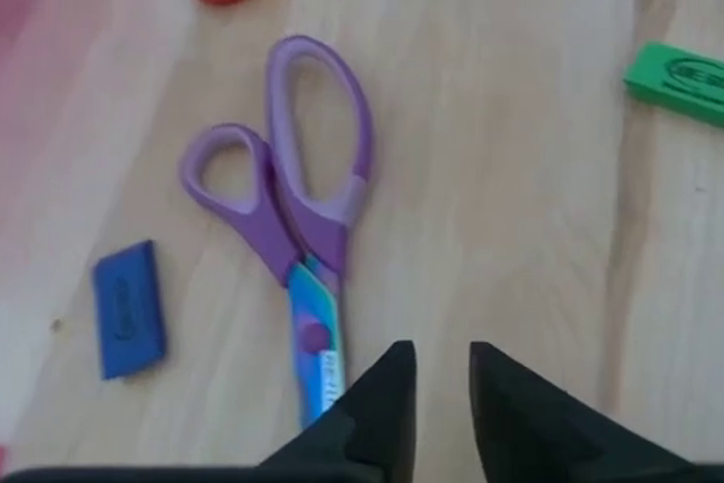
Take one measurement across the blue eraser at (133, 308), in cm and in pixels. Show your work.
Actual size ≈ 2.2 cm
Edges: (97, 312), (159, 306)
Size in the image = √((159 − 97)² + (312 − 306)²) = 62 px
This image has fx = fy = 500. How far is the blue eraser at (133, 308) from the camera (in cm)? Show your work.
Distance from the camera = focal length × actual size ÷ size in the image = 500 × 2.2 ÷ 62 = 17.7 cm
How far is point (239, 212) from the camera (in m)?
0.174
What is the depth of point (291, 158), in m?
0.179
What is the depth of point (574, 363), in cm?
14.7
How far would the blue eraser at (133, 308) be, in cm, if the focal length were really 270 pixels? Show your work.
Distance from the camera = focal length × actual size ÷ size in the image = 270 × 2.2 ÷ 62 = 9.6 cm
